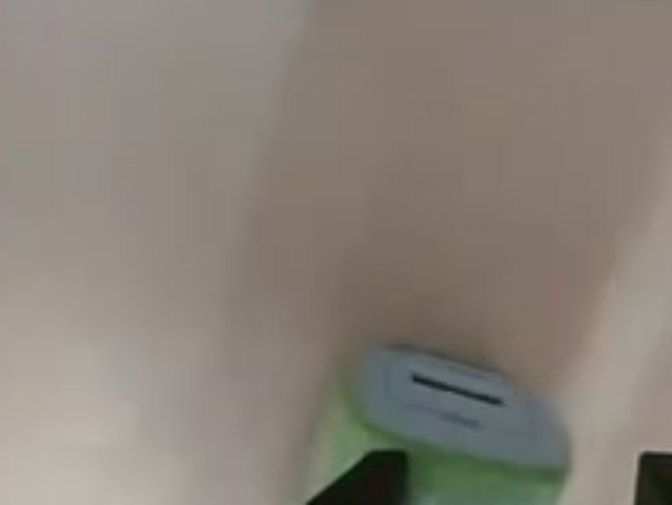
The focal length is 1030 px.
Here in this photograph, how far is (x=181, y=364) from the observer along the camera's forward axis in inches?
5.24

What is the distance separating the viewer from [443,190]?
12.7 cm

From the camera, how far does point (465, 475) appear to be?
0.122 metres

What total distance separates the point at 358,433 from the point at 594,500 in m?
0.040

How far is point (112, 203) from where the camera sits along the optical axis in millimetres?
127

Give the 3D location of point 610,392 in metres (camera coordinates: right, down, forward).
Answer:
(0.038, 0.019, 0.137)

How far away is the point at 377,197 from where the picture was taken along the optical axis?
5.02 inches

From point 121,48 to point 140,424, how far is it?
48mm

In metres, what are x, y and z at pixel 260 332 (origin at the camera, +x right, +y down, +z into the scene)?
(-0.010, 0.011, 0.132)

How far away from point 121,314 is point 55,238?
0.040ft

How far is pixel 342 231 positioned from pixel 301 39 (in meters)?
0.024

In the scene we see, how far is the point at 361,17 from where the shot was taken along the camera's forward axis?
12.1 centimetres

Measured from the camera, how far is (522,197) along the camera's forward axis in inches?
5.04

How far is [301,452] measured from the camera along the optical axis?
0.451 ft

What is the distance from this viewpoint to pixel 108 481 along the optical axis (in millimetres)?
138

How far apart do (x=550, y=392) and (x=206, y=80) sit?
0.060 meters

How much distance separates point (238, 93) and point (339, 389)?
0.040m

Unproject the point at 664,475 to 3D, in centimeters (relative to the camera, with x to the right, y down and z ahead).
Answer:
(3.2, 2.2, 9.6)
